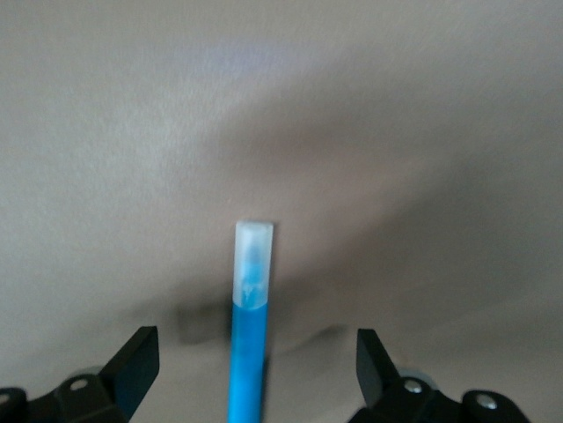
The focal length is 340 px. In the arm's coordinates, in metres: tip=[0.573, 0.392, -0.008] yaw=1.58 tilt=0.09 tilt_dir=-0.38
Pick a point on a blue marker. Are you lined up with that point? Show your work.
Blue marker: pixel (251, 327)
Spot straight below the gripper: (261, 337)
Error right in the picture ≈ -0.003 m
Error up in the picture ≈ 0.011 m
Picture right, in the arm's axes = (cos(yaw), sin(yaw)) = (cos(1.58), sin(1.58)) = (-0.009, 1.000)
Picture up, in the arm's axes = (-sin(yaw), cos(yaw)) = (-1.000, -0.009)
Move = error right × picture right + error up × picture up = -0.003 × (-0.009, 1.000) + 0.011 × (-1.000, -0.009) = (-0.011, -0.003) m
Target = tip + move = (0.573, 0.392) + (-0.011, -0.003) = (0.562, 0.389) m
Distance to move = √((-0.011)² + (-0.003)²) = 0.011 m
Lined up (within 0.02 m)? 0.011 < 0.02, so yes
